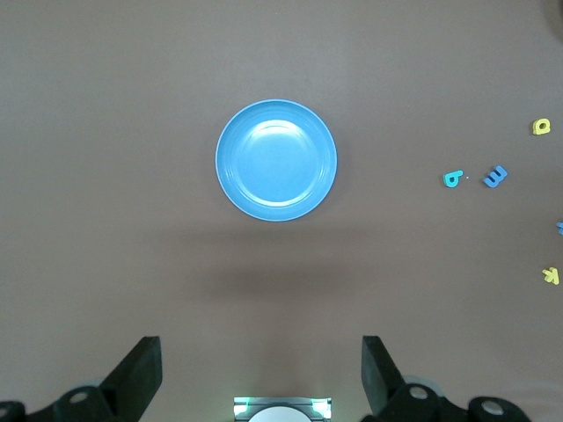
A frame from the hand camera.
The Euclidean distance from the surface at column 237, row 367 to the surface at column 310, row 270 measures 24.3 cm.
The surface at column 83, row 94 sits 55.3 cm from the camera.
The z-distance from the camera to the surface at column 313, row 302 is 63.4 cm.
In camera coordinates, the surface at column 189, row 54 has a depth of 54.4 cm.
